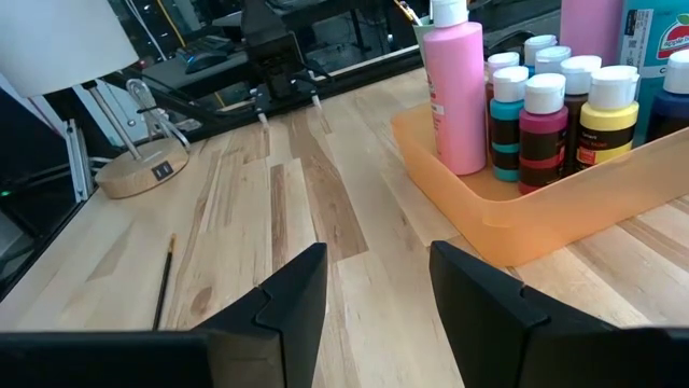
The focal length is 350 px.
Of the tray wall @ (560, 210) and pixel (663, 337), the one in front from the camera's view is pixel (663, 337).
The distance from the camera to the tall pink bottle @ (454, 92) comes out to 308 millimetres.
Pixel (587, 177) lies at roughly 214 millimetres from the camera.
The depth of pixel (225, 152) is 584 millimetres.
The segment joining the tall pink bottle @ (454, 92) and pixel (225, 152) has a length of 410 millimetres.
Subtracting the depth of pixel (591, 328) from that of pixel (210, 118) gives 613 millimetres.
